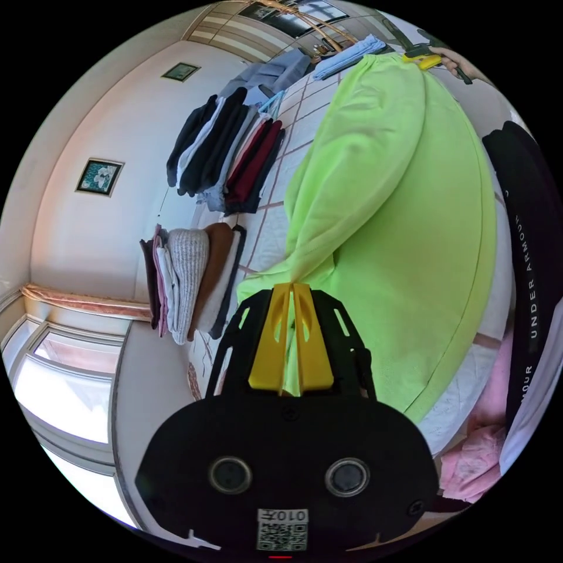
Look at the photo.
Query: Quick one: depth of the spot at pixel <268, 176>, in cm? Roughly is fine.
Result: I'd estimate 56 cm.
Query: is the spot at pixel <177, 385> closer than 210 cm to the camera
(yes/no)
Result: yes
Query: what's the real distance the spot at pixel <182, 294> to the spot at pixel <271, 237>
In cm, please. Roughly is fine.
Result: Straight line: 35 cm.
